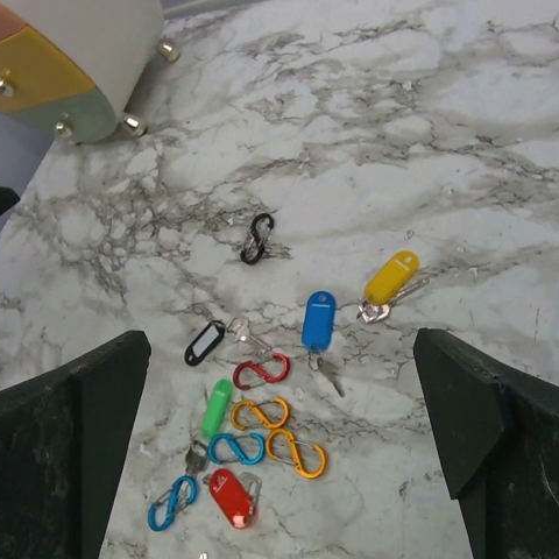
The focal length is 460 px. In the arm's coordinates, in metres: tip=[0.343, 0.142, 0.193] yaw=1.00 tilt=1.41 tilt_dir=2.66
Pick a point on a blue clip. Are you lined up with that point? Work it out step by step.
Blue clip: at (172, 495)
Where the gripper would land, going straight down: (426, 429)
Offset right in the picture ≈ -0.203 m
Offset up in the picture ≈ -0.030 m
Picture right, in the arm's axes = (cos(yaw), sin(yaw)) = (cos(1.00), sin(1.00)) = (0.540, 0.841)
Picture up, in the arm's axes = (-sin(yaw), cos(yaw)) = (-0.841, 0.540)
Move = offset right * picture right + offset up * picture up = -0.203 * (0.540, 0.841) + (-0.030) * (-0.841, 0.540) = (-0.084, -0.187) m
New position = tip + move = (0.343, 0.142) + (-0.084, -0.187) = (0.259, -0.045) m
Distance to move = sqrt((-0.084)^2 + (-0.187)^2) = 0.205 m
Lined up (within 0.02 m)? 0.205 >= 0.02, so no
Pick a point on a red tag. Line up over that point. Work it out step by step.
Red tag: at (228, 494)
Where the gripper would land, going straight down: (426, 429)
Offset right in the picture ≈ -0.149 m
Offset up in the picture ≈ -0.030 m
Picture right, in the arm's axes = (cos(yaw), sin(yaw)) = (cos(1.00), sin(1.00)) = (0.540, 0.841)
Picture up, in the arm's axes = (-sin(yaw), cos(yaw)) = (-0.841, 0.540)
Move = offset right * picture right + offset up * picture up = -0.149 * (0.540, 0.841) + (-0.030) * (-0.841, 0.540) = (-0.055, -0.142) m
New position = tip + move = (0.343, 0.142) + (-0.055, -0.142) = (0.288, 0.000) m
Distance to move = sqrt((-0.055)^2 + (-0.142)^2) = 0.152 m
Lined up before the move (within 0.02 m)? 0.152 >= 0.02, so no
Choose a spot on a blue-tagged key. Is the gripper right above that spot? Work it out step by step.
Blue-tagged key: at (322, 305)
Where the gripper would land, going straight down: (426, 429)
Offset right in the picture ≈ -0.065 m
Offset up in the picture ≈ 0.098 m
Picture right, in the arm's axes = (cos(yaw), sin(yaw)) = (cos(1.00), sin(1.00)) = (0.540, 0.841)
Picture up, in the arm's axes = (-sin(yaw), cos(yaw)) = (-0.841, 0.540)
Move = offset right * picture right + offset up * picture up = -0.065 * (0.540, 0.841) + 0.098 * (-0.841, 0.540) = (-0.118, -0.002) m
New position = tip + move = (0.343, 0.142) + (-0.118, -0.002) = (0.225, 0.140) m
Distance to move = sqrt((-0.118)^2 + (-0.002)^2) = 0.118 m
Lined up (within 0.02 m)? 0.118 >= 0.02, so no
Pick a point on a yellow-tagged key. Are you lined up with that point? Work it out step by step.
Yellow-tagged key: at (400, 268)
Where the gripper would land, going straight down: (426, 429)
Offset right in the picture ≈ -0.001 m
Offset up in the picture ≈ 0.113 m
Picture right, in the arm's axes = (cos(yaw), sin(yaw)) = (cos(1.00), sin(1.00)) = (0.540, 0.841)
Picture up, in the arm's axes = (-sin(yaw), cos(yaw)) = (-0.841, 0.540)
Move = offset right * picture right + offset up * picture up = -0.001 * (0.540, 0.841) + 0.113 * (-0.841, 0.540) = (-0.096, 0.060) m
New position = tip + move = (0.343, 0.142) + (-0.096, 0.060) = (0.247, 0.202) m
Distance to move = sqrt((-0.096)^2 + 0.060^2) = 0.113 m
Lined up (within 0.02 m)? 0.113 >= 0.02, so no
